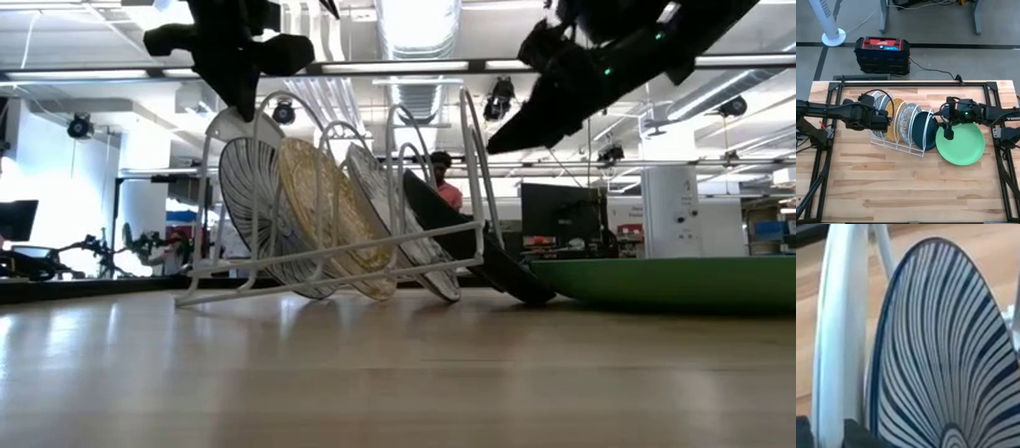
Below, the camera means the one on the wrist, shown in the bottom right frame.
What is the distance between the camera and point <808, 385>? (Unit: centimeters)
Approximately 34.5 cm.
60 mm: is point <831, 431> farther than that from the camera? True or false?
True.
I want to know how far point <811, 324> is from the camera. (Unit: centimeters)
Approximately 36.8 cm.
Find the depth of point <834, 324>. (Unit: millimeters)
It's roughly 106 mm from the lens.
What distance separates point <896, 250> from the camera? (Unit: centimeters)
About 40.0 cm from the camera.
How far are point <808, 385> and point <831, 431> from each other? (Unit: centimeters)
I'd say 25.9 cm.
